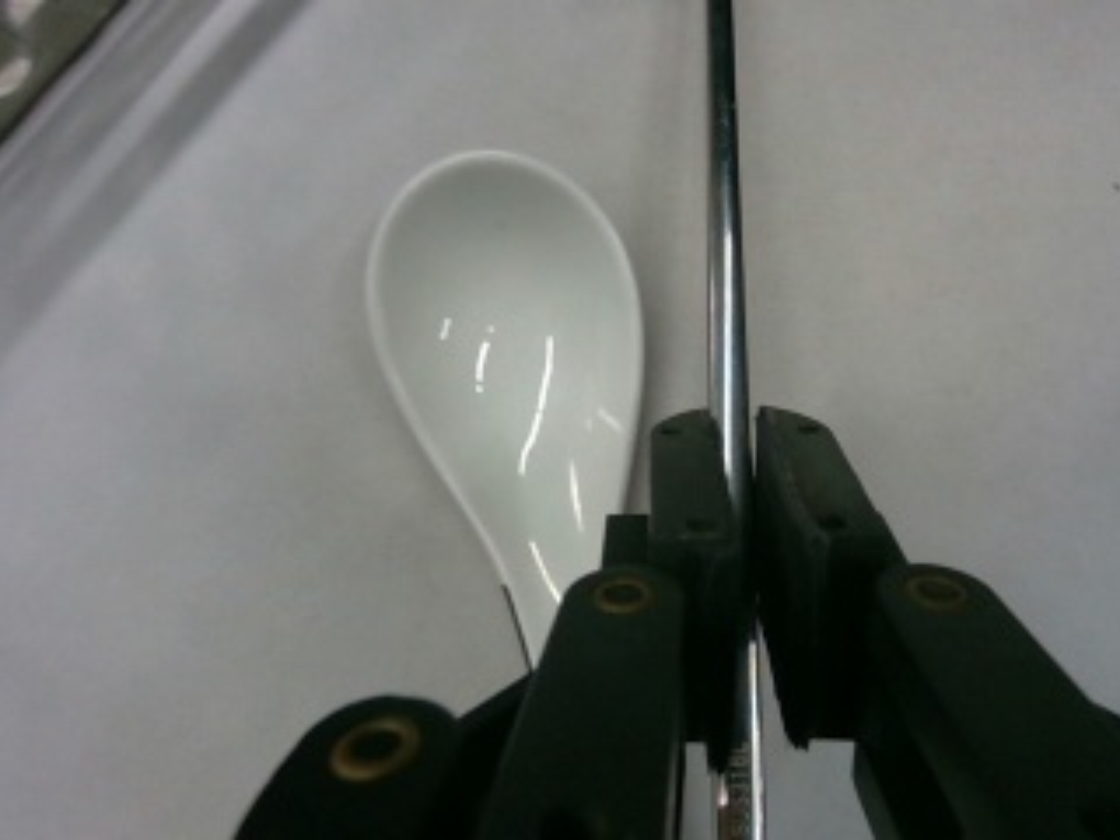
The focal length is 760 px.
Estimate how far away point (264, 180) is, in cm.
14.0
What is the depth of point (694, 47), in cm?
14.3
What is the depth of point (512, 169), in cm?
11.7
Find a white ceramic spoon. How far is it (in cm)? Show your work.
Pixel: (505, 306)
Endpoints: (424, 443), (643, 334)
Size in the image = sqrt((643 - 424)^2 + (443 - 334)^2) = 245 px
True size ≈ 4.1 cm
Depth = focal length * true size / size in the image = 760 * 4.1 / 245 = 12.7 cm
